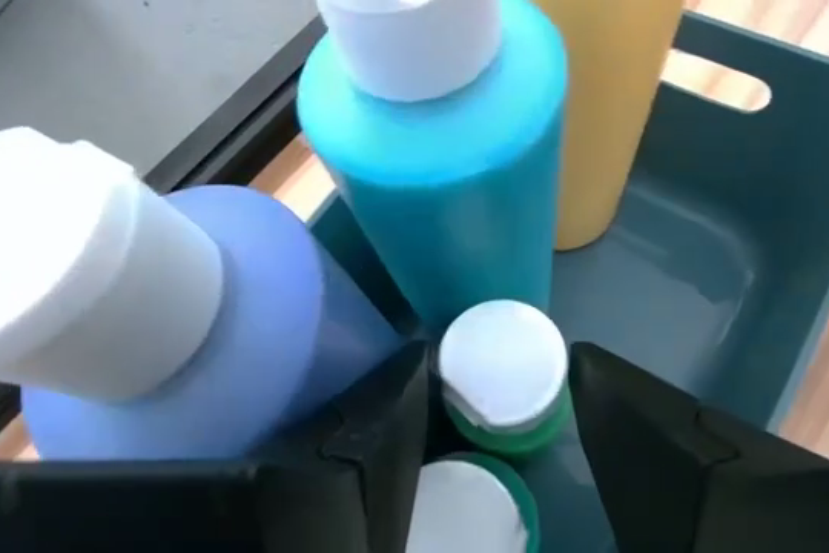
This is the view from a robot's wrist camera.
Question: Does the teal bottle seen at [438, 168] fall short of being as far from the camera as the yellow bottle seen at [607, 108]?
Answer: yes

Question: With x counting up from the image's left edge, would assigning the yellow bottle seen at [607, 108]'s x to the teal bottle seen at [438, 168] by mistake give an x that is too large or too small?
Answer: too large

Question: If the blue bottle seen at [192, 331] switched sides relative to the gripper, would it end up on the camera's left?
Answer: no

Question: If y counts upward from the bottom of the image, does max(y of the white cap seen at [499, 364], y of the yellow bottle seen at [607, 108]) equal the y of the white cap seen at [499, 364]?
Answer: no

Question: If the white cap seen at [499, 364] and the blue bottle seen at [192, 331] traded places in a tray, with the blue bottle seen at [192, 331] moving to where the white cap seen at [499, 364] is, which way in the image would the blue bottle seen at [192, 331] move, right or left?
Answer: right

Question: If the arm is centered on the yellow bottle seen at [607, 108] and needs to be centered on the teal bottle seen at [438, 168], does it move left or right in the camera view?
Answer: left

